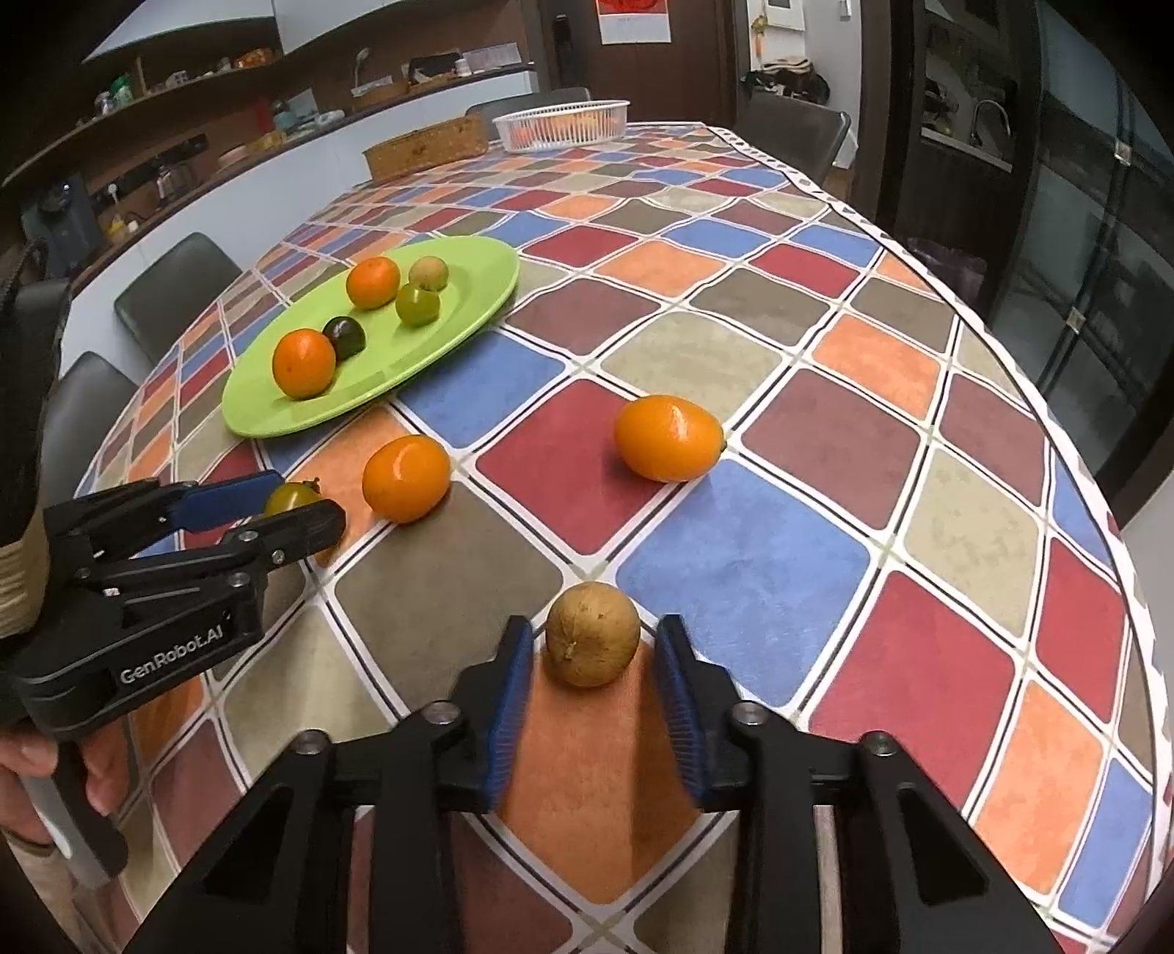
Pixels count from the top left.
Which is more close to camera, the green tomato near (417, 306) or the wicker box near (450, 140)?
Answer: That would be the green tomato.
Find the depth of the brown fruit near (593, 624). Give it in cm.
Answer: Maybe 11.0 centimetres.
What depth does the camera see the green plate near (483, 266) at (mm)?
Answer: Around 262 millimetres.
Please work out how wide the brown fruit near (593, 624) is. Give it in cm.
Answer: I'd estimate 2.4 centimetres.
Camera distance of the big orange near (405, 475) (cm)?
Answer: The depth is 14.7 centimetres.
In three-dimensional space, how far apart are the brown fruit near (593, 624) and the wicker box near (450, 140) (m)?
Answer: It comes to 0.988 metres.
